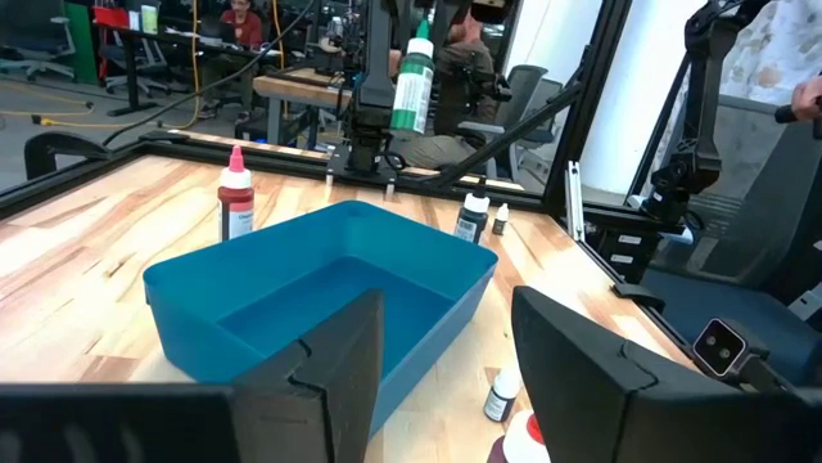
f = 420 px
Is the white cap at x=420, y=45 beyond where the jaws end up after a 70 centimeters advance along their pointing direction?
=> No.
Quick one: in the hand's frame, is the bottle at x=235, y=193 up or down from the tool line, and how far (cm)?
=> 4 centimeters down.
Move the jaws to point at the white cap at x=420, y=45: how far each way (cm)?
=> 0 centimeters left, 9 centimeters up.
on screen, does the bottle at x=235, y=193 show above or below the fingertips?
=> Above.
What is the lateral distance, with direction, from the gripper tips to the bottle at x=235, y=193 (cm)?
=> 17 centimeters left.
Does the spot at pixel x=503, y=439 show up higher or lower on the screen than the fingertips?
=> Lower.
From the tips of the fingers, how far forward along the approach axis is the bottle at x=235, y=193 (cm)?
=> Approx. 27 centimeters.
